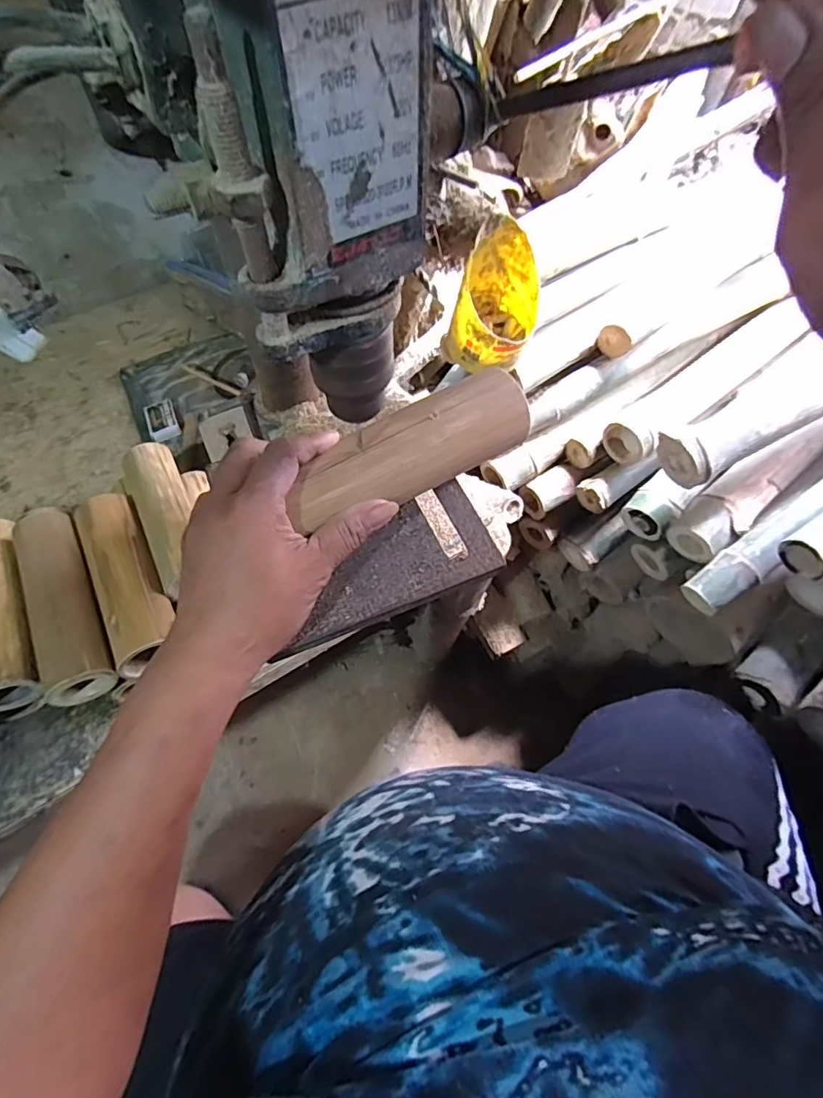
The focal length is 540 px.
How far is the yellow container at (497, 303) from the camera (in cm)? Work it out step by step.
Endpoints: (514, 219), (468, 373)
Physical span ≈ 17.8 cm
Span in the image = √((514 - 468)² + (373 - 219)²) = 161 px
Distance = focal length · physical span / span in the image = 540 · 17.8 / 161 = 59.7 cm
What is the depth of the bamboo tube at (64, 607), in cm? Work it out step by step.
Endpoints: (40, 508), (83, 703)
Physical span ≈ 18.3 cm
Span in the image = √((83 - 40)² + (703 - 508)²) = 200 px
Distance = focal length · physical span / span in the image = 540 · 18.3 / 200 = 49.4 cm
